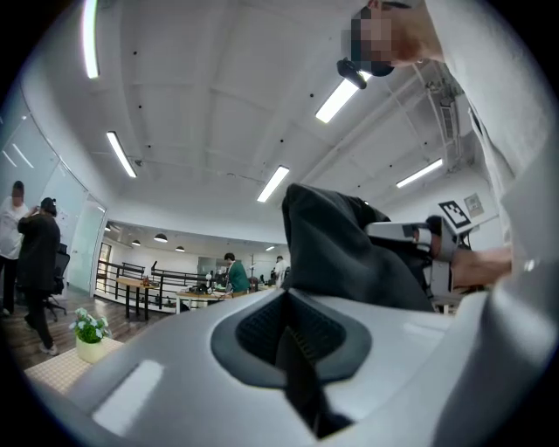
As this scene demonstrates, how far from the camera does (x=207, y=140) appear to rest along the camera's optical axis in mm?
2313

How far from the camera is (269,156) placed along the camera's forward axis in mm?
2802

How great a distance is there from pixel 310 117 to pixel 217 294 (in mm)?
3565

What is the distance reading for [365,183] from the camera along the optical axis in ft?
10.91

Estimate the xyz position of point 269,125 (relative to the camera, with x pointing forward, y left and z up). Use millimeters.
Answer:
(2130, 242, 1837)

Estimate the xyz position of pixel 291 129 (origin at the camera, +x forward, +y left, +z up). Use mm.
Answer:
(2204, -171, 1788)

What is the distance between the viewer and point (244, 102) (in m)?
1.71

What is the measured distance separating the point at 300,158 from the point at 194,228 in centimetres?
321.5

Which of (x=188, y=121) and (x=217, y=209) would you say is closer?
(x=188, y=121)

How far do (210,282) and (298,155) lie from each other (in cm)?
348.4

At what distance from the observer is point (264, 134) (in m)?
2.29

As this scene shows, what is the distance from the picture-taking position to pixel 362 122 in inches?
70.20

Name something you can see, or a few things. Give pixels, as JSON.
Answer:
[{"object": "garment", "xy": [336, 252]}]

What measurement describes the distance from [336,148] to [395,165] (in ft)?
5.93

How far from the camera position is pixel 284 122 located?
2077 millimetres

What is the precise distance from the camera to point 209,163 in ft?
9.44

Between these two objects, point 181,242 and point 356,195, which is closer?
point 356,195

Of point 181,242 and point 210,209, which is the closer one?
point 210,209
